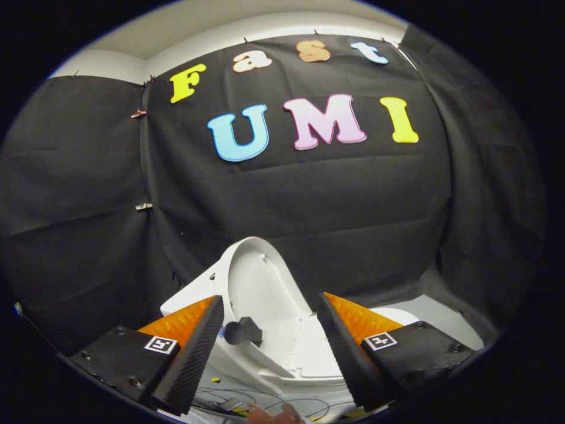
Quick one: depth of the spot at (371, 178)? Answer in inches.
About 32.3 inches from the camera.
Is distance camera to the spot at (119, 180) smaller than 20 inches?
No
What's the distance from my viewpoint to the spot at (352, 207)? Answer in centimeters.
85.2 centimeters.
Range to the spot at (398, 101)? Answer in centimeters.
It's roughly 75.1 centimeters from the lens.
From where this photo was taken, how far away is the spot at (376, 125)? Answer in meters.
I'd estimate 0.789 meters.
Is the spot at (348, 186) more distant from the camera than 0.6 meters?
Yes
